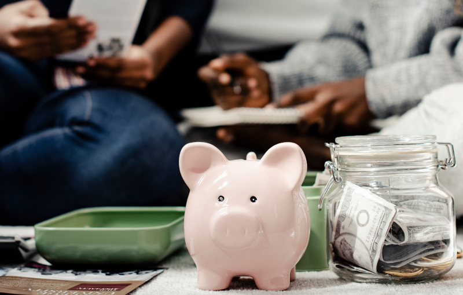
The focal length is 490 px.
Q1. Depth reading at the glass jar in cm?
A1. 45.0 centimeters

Q2. If I'm looking through this camera, how far away is the open notebook in cm?
A2. 82.7 centimeters

Q3. Please tell me the depth of the green ceramic dish seen at (111, 236) as seen from the camera. [cm]
A3. 52.5 centimeters

Q4. is the surface at (36, 22) nearer to camera compared to the jar lid
True or false?
A4. false

